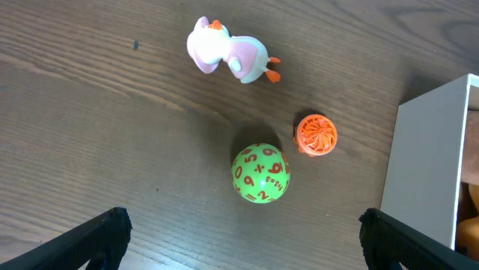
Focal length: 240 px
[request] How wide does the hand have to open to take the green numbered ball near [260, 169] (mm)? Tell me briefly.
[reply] Width-wise, the green numbered ball near [260, 169] comes in at 61 millimeters.
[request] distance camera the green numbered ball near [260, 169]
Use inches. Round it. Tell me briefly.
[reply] The distance between the lens and the green numbered ball near [260, 169] is 10 inches.
